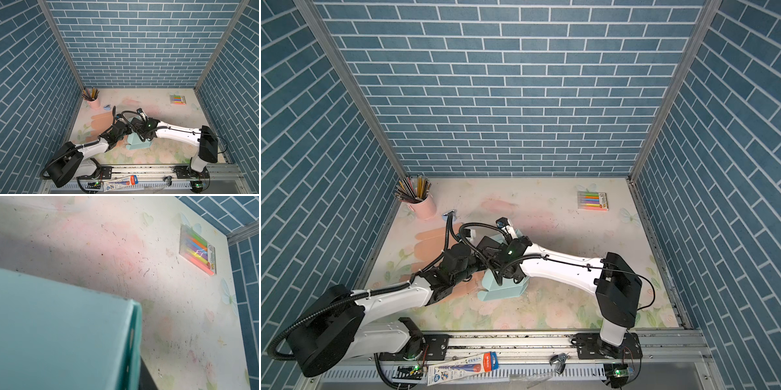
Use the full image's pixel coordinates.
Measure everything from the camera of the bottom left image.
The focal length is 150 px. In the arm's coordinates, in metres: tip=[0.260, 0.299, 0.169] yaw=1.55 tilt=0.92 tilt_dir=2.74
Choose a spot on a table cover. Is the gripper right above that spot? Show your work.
Table cover: pixel (103, 236)
Going straight down, the gripper lands at: (64, 345)
Offset right in the image ≈ 0.060 m
Offset up in the image ≈ 0.195 m
Image right, in the arm's axes = (cos(yaw), sin(yaw)) = (cos(1.55), sin(1.55)) = (0.021, 1.000)
Image up, in the arm's axes = (-sin(yaw), cos(yaw)) = (-1.000, 0.021)
Move = offset right × image right + offset up × image up = 0.060 × (0.021, 1.000) + 0.195 × (-1.000, 0.021) = (-0.194, 0.064) m
Target = tip + move = (0.260, 0.299) + (-0.194, 0.064) = (0.066, 0.363) m
Length of the move = √((-0.194)² + 0.064²) = 0.204 m
Lined up (within 0.02 m)? 0.204 ≥ 0.02, so no
